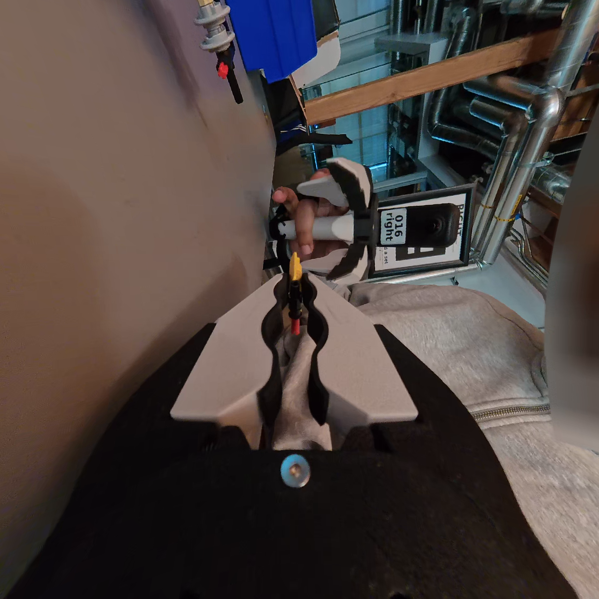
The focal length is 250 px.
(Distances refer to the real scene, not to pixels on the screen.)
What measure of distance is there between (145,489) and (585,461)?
0.334 m

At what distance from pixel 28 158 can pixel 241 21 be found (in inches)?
16.13

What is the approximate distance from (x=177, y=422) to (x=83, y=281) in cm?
5.1

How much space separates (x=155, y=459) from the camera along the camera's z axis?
0.055m

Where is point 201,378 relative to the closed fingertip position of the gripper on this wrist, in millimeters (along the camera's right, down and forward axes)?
(-29, 37, -79)

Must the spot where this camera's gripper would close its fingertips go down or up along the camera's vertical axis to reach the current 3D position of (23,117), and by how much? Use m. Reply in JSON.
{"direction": "up", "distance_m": 0.033}

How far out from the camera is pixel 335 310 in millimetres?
102

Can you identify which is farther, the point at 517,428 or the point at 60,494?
the point at 517,428

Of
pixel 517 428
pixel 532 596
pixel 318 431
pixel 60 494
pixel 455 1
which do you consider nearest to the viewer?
pixel 532 596

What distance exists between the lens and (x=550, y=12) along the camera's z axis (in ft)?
6.622

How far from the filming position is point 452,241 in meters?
0.261

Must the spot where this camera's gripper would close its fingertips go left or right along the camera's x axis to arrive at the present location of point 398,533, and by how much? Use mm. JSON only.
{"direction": "right", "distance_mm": 17}

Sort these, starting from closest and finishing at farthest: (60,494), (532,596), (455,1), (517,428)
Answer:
(532,596) < (60,494) < (517,428) < (455,1)

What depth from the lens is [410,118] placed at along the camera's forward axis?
476.6cm

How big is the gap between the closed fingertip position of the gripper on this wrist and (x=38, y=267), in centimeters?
11.1

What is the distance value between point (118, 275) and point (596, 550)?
0.350 m

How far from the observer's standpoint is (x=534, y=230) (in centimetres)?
274.9

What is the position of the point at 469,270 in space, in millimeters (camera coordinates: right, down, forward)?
(2027, -347, 2988)

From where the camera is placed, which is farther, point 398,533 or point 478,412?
point 478,412

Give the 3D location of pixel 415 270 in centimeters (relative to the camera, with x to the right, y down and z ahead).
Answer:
(38.1, -9.6, 82.7)

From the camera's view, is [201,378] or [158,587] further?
[201,378]

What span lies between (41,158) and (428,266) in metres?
0.898

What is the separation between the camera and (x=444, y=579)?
1.50 inches

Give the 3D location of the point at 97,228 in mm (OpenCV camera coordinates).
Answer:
(-66, -23, 81)

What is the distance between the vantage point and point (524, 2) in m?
1.972

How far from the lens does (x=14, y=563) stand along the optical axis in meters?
0.050

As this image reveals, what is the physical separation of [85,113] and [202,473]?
0.381 feet
